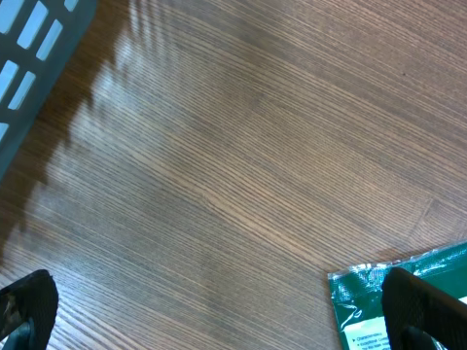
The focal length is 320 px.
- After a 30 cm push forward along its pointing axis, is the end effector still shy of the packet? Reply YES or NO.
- NO
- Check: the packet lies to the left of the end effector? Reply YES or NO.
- NO
